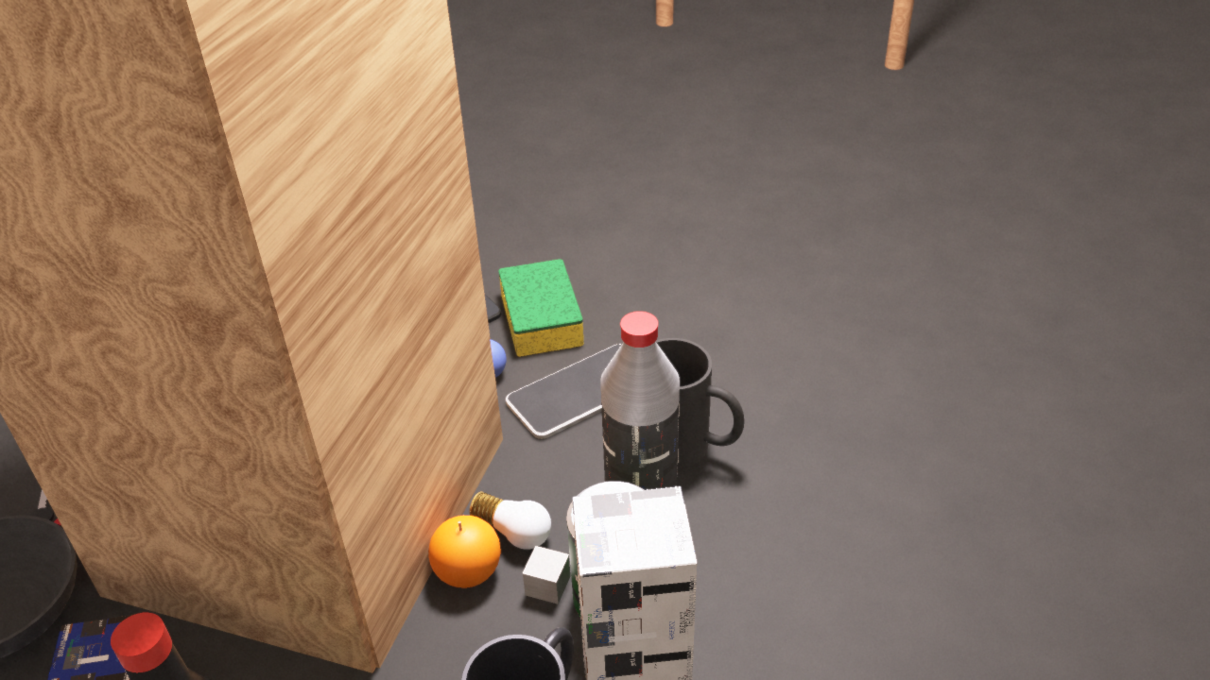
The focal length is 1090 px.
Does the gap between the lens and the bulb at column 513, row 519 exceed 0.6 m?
Yes
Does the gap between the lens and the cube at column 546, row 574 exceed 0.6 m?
Yes
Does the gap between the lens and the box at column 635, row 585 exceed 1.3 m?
No
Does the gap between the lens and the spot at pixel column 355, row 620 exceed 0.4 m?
Yes
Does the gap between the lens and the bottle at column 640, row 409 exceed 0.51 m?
Yes
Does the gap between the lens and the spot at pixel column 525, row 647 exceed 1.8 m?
No
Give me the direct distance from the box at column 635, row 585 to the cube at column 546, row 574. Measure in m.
0.223 m
